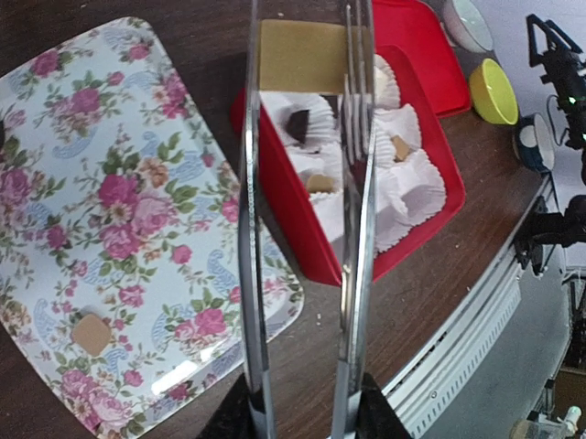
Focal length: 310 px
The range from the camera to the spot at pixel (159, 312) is 209 millimeters.
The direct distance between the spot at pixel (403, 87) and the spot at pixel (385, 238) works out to 164 millimeters.
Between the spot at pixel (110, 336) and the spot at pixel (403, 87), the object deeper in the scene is the spot at pixel (403, 87).
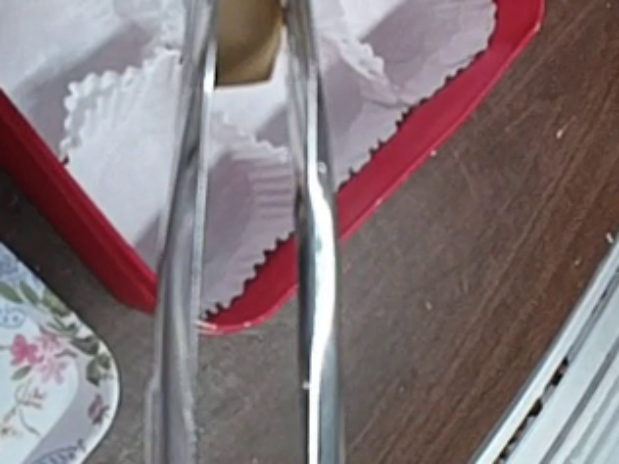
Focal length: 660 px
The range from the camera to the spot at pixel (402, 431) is 265 millimeters.
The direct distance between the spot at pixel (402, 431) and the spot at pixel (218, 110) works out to 153 millimeters.
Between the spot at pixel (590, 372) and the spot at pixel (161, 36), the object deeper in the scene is the spot at pixel (590, 372).
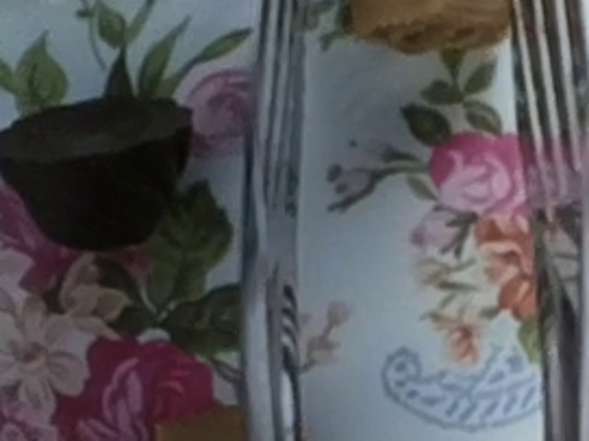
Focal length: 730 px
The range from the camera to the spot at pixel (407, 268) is 121 millimeters.
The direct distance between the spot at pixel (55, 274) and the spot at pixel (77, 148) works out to 32 millimeters.
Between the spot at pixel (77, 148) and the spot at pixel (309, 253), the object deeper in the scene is the spot at pixel (309, 253).
